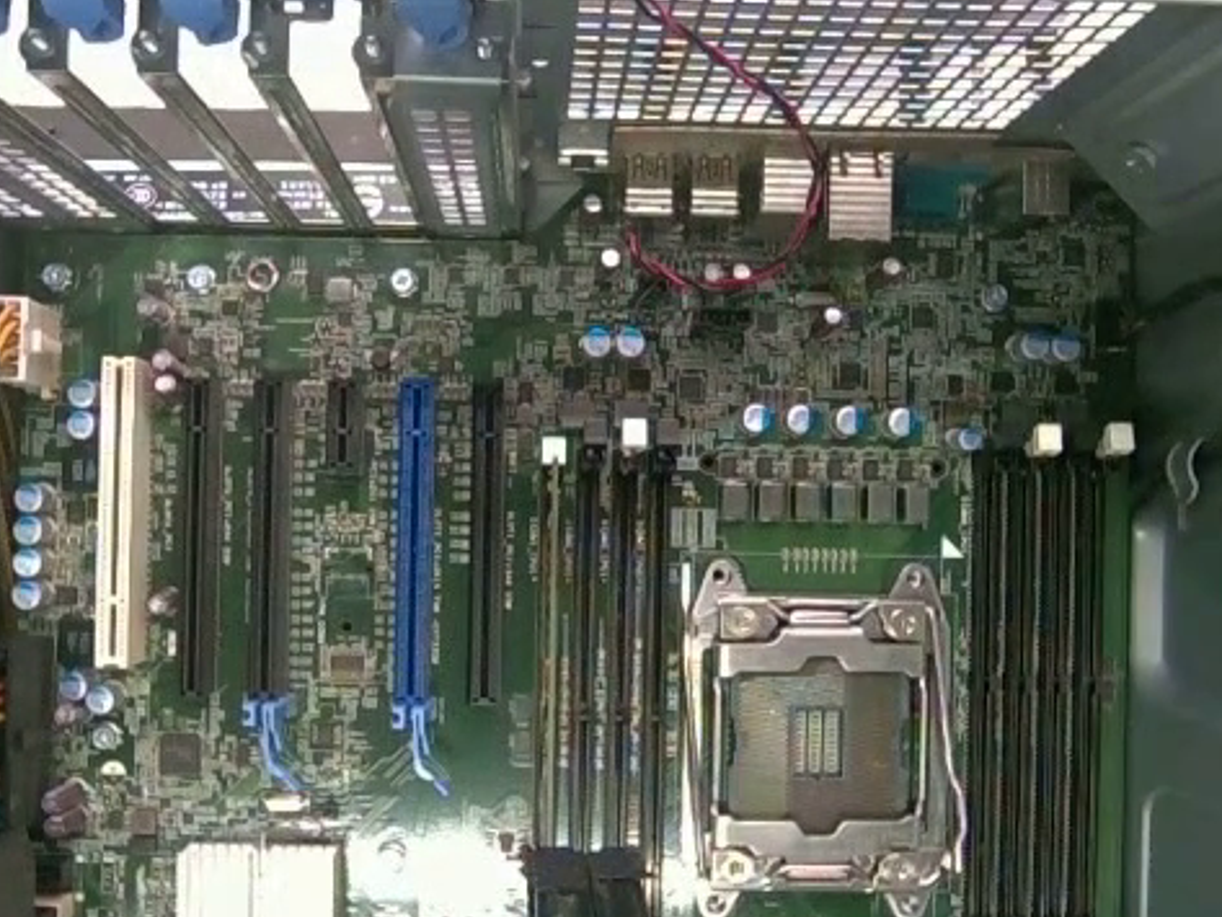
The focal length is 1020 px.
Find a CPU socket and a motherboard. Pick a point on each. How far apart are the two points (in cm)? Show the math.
CPU socket: pixel (822, 781), depth ≈ 29.0 cm
Motherboard: pixel (448, 556), depth ≈ 29.3 cm
Difference across the image ≈ 12.5 cm
Depth difference = 29.3 − 29.0 = 0.3 cm
Total distance = √(difference across the image² + depth difference²) = √(12.5² + 0.3²) = 12.5 cm
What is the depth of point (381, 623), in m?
0.293
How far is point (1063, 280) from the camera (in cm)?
29.5
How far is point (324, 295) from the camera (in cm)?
29.4
